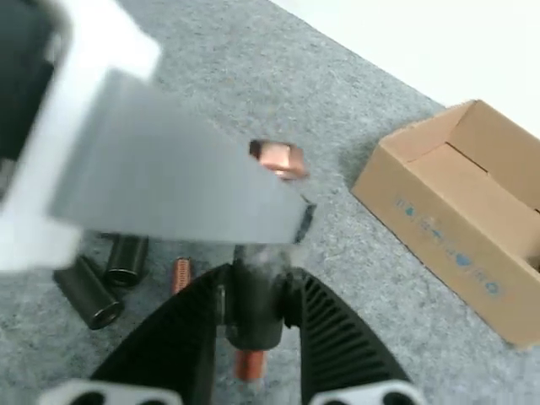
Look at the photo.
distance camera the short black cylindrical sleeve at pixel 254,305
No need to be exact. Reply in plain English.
It's roughly 12 cm from the lens.
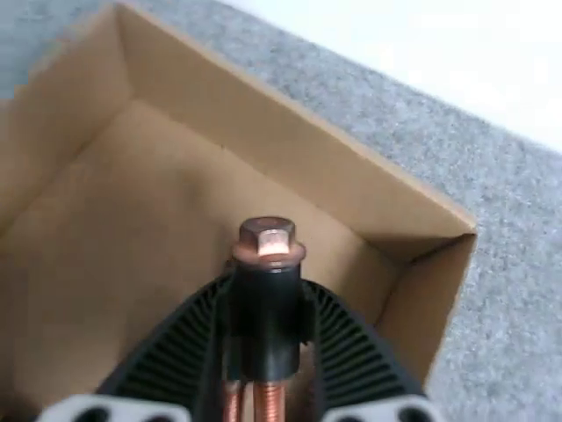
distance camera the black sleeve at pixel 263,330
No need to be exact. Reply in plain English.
It's roughly 10 cm from the lens.
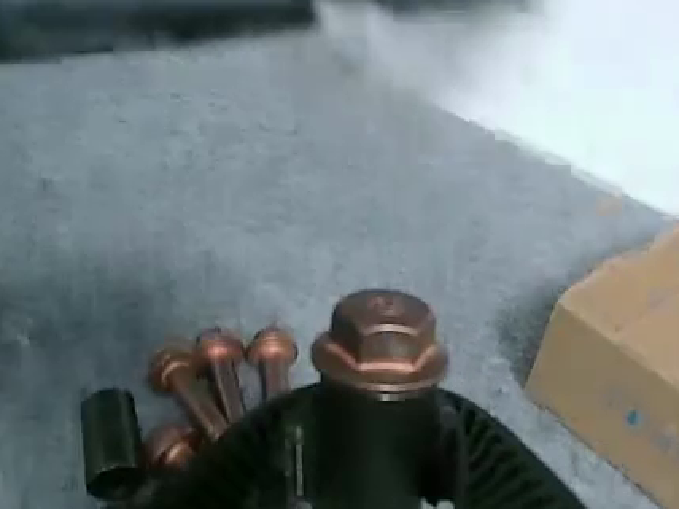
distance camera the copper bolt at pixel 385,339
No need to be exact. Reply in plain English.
It's roughly 10 cm from the lens.
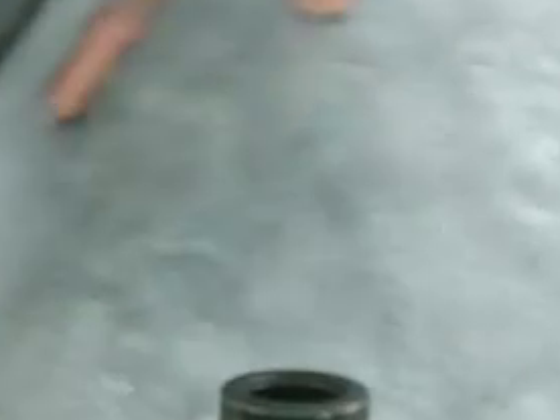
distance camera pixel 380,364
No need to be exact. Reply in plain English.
It's roughly 20 cm from the lens.
